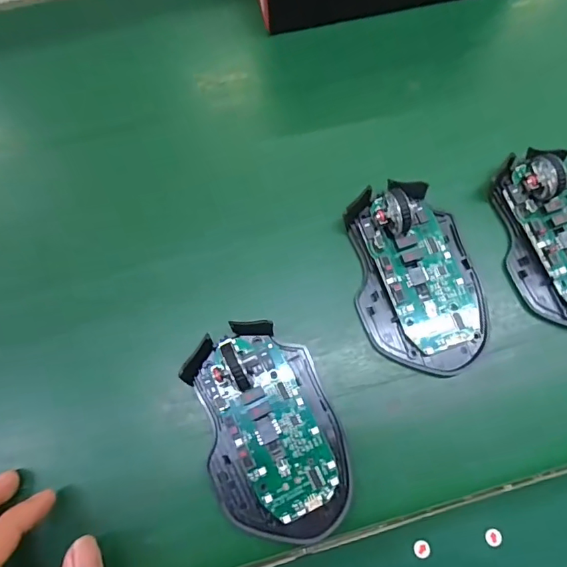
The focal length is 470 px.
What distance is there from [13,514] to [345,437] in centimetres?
16.8

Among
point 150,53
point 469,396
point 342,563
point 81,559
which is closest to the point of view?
point 81,559

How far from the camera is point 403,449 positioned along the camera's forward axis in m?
0.263

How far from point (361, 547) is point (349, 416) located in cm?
6.6

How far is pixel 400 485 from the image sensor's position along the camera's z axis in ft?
0.846

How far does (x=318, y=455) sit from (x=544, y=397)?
134 millimetres

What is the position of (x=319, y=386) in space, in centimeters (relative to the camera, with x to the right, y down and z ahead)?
(2.1, 5.9, 26.8)

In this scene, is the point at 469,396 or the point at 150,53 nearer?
the point at 469,396

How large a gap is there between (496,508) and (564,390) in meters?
0.079

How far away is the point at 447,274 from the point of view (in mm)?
281

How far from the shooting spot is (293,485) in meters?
0.249

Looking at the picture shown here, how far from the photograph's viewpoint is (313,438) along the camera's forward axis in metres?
0.255

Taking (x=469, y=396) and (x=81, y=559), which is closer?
(x=81, y=559)

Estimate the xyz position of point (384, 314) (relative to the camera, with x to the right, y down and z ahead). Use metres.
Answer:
(0.060, 0.019, 0.281)

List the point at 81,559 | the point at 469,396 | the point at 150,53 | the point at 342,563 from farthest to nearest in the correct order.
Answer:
the point at 150,53 > the point at 469,396 > the point at 342,563 > the point at 81,559

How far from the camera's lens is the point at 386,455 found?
261 millimetres

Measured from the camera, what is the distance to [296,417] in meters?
0.258

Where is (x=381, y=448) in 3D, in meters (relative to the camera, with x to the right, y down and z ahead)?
(0.055, 0.092, 0.262)

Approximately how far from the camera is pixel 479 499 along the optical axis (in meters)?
0.255

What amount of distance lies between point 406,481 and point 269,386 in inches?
3.59

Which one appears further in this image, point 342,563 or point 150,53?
point 150,53

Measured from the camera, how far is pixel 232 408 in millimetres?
259

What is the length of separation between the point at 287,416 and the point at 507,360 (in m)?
0.131
